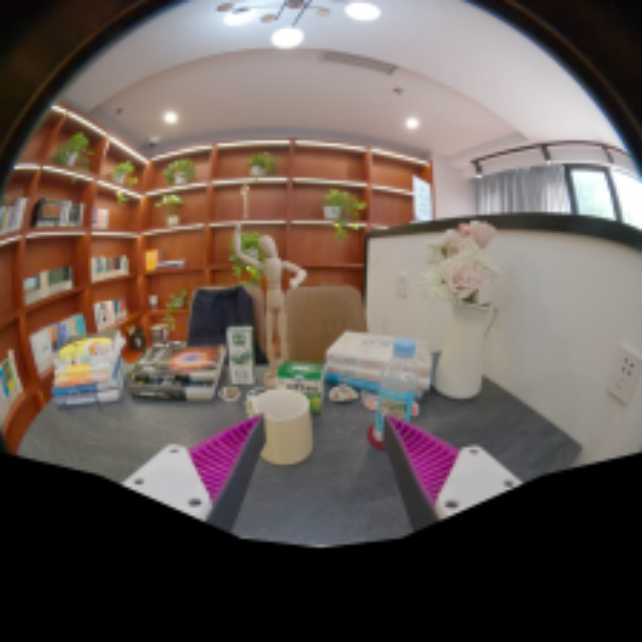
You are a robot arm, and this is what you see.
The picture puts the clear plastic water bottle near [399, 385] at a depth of 32.1 centimeters.
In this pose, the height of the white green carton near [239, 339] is 12.8 centimeters.
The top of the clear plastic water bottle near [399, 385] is 17.4 centimeters above the table.
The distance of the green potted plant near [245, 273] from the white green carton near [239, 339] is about 192.7 centimeters.
